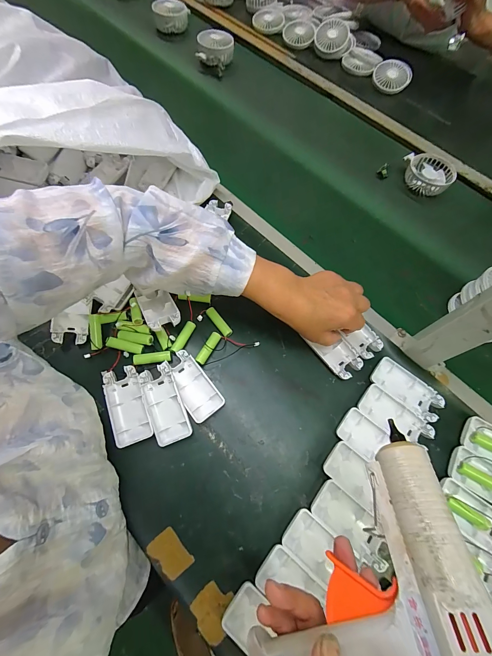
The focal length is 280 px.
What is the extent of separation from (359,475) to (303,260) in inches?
12.93

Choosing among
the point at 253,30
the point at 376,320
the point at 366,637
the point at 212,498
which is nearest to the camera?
the point at 366,637

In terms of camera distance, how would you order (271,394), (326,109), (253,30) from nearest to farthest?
1. (271,394)
2. (326,109)
3. (253,30)

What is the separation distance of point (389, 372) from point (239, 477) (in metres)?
0.249

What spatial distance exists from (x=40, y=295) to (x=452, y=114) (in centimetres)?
104.0

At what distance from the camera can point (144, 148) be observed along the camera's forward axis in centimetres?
38.5

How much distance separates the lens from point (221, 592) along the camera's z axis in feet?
0.987

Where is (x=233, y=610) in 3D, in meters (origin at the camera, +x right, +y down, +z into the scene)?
(-0.013, 0.293, 0.290)

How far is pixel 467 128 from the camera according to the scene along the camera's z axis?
0.763 meters

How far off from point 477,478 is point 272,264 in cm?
35.7

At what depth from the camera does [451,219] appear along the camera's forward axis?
1.777 feet

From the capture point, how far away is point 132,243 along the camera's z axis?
28.4 centimetres

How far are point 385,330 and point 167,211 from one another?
0.346 m

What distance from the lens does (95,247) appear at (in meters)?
0.253

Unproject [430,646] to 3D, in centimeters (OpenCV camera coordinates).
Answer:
(10.7, 18.4, 16.1)

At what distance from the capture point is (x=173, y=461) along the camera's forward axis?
1.130 feet

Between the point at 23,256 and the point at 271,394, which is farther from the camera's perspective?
the point at 271,394

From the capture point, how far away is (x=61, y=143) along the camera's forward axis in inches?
13.06

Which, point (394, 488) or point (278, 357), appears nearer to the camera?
point (394, 488)

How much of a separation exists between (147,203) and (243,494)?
34.4 centimetres

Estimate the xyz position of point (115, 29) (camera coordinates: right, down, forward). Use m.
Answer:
(-0.332, -0.760, 0.710)

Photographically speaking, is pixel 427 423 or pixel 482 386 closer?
pixel 427 423

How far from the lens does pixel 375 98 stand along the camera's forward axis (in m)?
0.724
